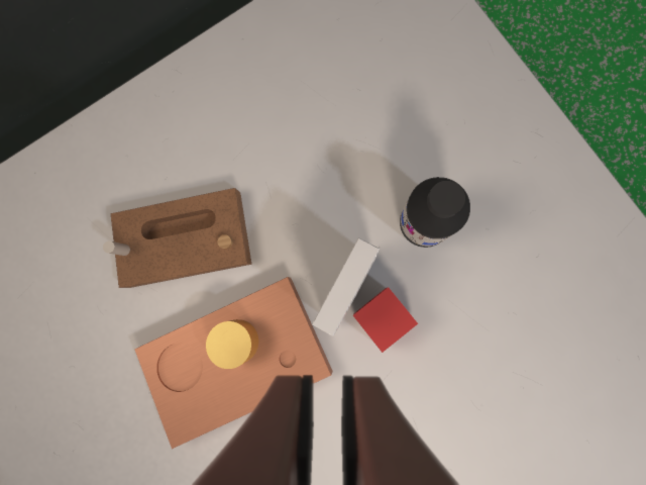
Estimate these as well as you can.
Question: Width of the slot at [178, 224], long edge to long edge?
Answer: 0.02 metres

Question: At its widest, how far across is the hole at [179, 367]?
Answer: 0.05 metres

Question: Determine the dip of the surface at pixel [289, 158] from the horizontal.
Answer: 0°

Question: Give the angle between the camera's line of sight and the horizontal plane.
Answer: 81°

